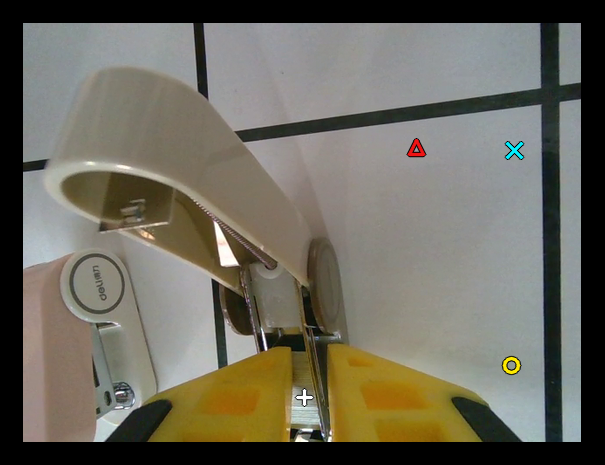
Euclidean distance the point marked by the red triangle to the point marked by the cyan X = 2.4 centimetres
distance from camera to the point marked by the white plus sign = 9.5 centimetres
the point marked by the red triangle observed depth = 9.6 centimetres
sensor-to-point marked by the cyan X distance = 8.9 centimetres
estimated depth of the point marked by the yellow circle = 9.3 centimetres
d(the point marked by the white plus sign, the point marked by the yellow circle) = 5.8 centimetres
